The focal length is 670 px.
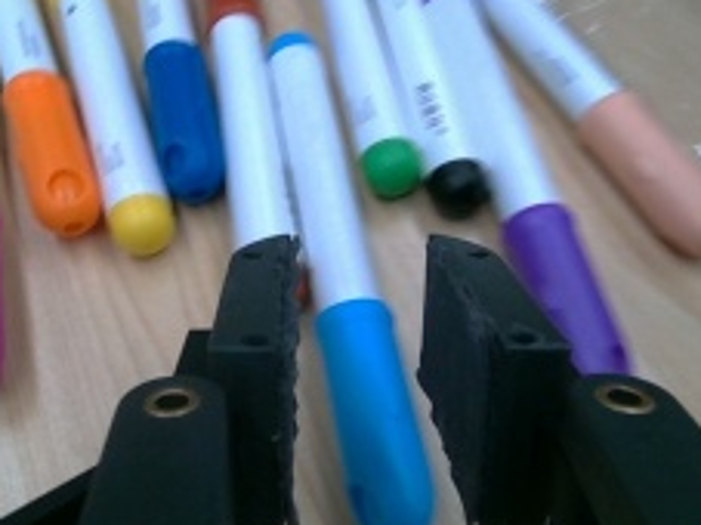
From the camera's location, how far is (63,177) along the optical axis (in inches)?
6.08

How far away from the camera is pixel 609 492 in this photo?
0.063 metres

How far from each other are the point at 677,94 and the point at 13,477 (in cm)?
20.1

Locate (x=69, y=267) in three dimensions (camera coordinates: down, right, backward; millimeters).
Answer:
(1, -67, -156)

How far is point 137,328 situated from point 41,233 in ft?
0.122

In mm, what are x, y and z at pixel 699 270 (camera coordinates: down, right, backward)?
(2, 85, -170)

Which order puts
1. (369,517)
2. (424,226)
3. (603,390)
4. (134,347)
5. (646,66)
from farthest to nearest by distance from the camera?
1. (646,66)
2. (424,226)
3. (134,347)
4. (369,517)
5. (603,390)

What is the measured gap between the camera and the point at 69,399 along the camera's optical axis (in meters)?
0.140

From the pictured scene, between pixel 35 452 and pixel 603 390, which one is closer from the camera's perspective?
pixel 603 390

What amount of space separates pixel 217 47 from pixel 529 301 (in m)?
0.129

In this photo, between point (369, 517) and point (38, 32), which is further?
point (38, 32)

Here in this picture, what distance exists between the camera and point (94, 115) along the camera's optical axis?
162 mm

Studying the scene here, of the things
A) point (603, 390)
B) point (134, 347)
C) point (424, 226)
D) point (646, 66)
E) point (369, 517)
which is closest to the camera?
point (603, 390)

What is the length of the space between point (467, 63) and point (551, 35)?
29mm

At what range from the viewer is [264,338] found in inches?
2.93

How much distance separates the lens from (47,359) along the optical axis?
0.144 meters

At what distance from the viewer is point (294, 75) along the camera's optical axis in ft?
0.574

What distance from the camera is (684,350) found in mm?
159

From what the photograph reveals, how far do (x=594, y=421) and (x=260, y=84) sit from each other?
131 millimetres

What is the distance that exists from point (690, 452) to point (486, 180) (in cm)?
10.9

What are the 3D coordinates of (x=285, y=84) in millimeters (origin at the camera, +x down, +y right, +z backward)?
(-47, -17, -174)

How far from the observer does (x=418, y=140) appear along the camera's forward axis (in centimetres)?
16.9

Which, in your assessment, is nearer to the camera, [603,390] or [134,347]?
[603,390]
